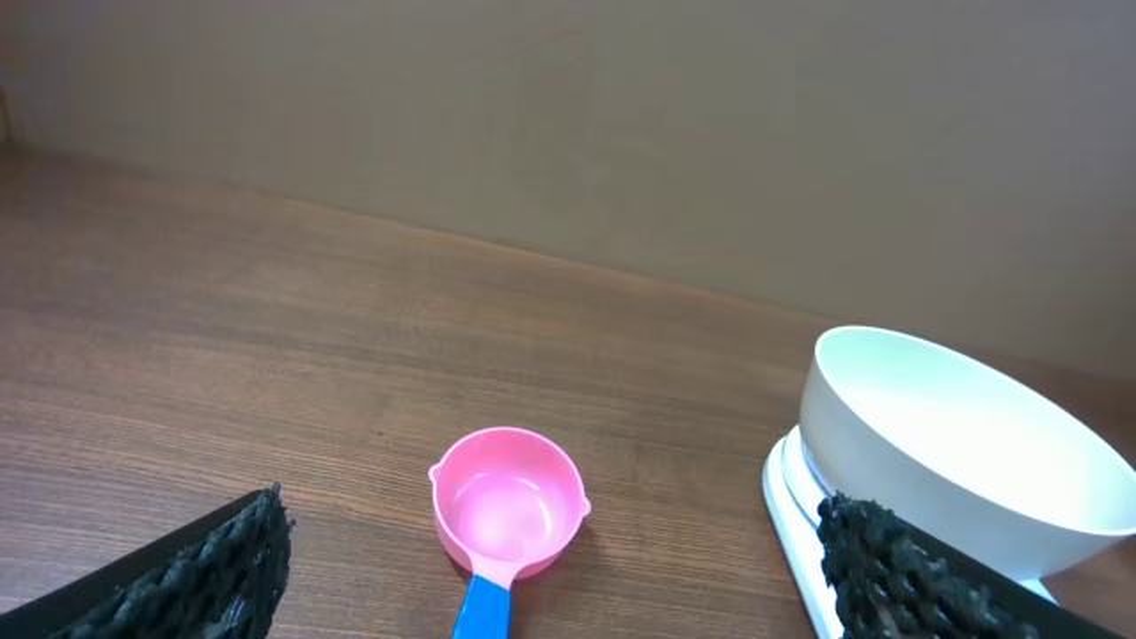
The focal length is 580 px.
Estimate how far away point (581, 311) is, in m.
0.53
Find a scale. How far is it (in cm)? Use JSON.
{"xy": [794, 481], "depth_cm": 34.1}
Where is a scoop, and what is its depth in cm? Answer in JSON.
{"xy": [510, 503], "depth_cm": 30.7}
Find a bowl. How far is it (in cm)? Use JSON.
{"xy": [936, 441], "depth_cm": 37.7}
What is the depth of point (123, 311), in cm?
37.8
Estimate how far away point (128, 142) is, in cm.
57.7
